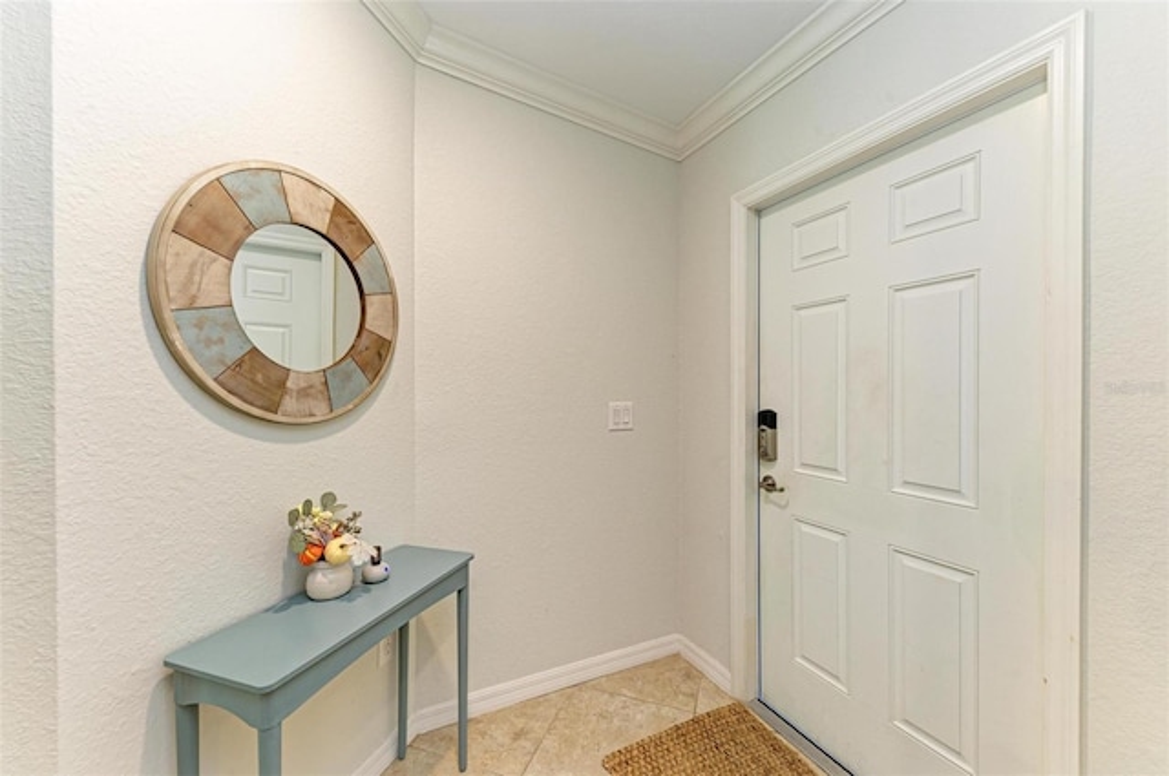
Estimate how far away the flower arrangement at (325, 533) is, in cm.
114.0
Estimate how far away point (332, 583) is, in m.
1.134
